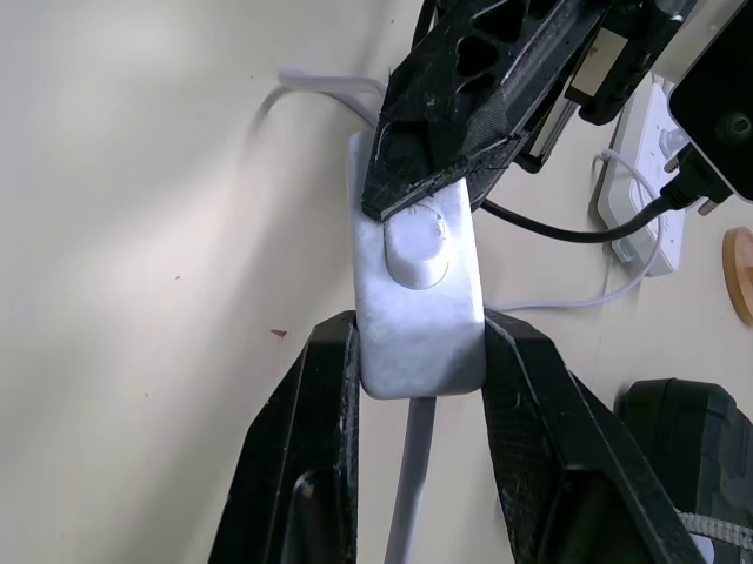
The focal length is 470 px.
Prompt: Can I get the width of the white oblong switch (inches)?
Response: About 0.5 inches

